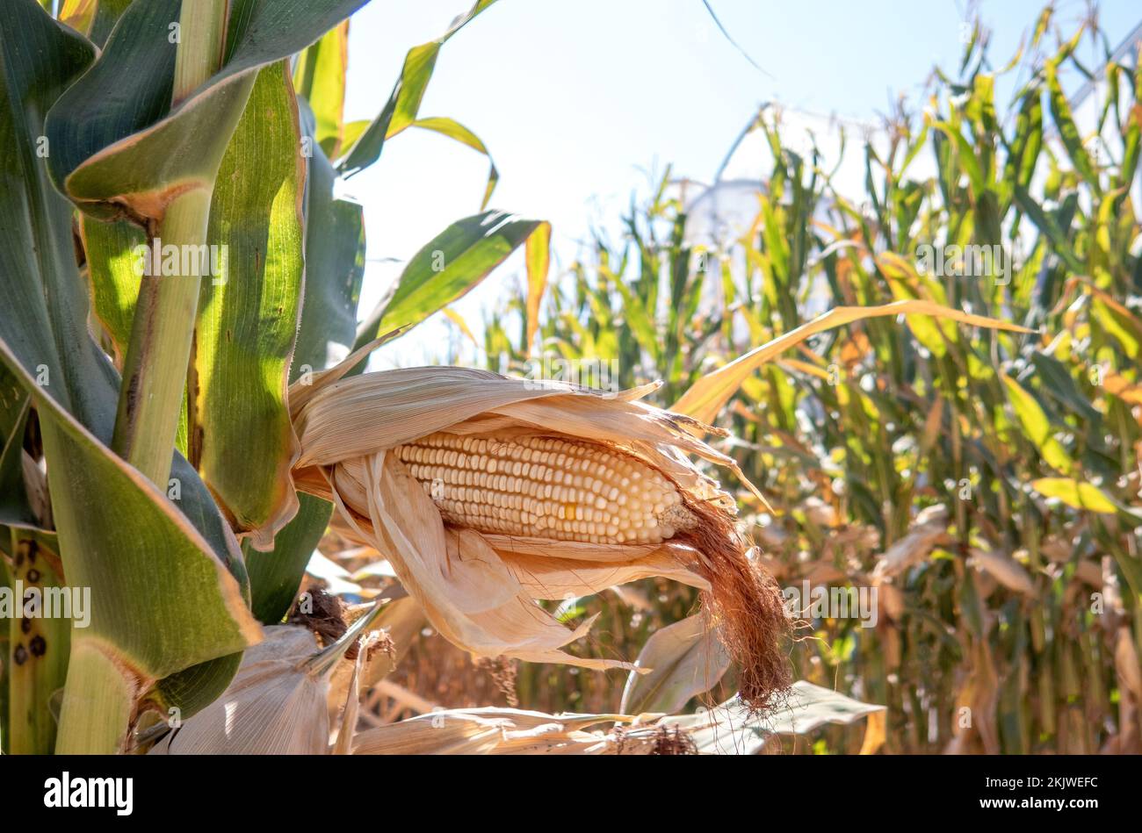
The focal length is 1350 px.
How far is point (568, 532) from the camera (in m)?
0.679
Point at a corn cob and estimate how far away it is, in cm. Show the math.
Location: (547, 489)
Opposite edges: (396, 456), (696, 516)
Size in pixels = sqrt((696 - 396)^2 + (516 - 456)^2) = 306 px
Real size ≈ 15.4 cm
Distance = focal length * real size / size in pixels = 1350 * 15.4 / 306 = 67.9 cm
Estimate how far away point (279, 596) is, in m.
0.852
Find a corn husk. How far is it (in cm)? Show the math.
Location: (547, 569)
Opposite edges: (296, 471), (1021, 329)
Size in pixels = sqrt((1021 - 296)^2 + (471 - 329)^2) = 739 px
Real size ≈ 38.4 cm
Distance = focal length * real size / size in pixels = 1350 * 38.4 / 739 = 70.1 cm
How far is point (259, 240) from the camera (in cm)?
70.9
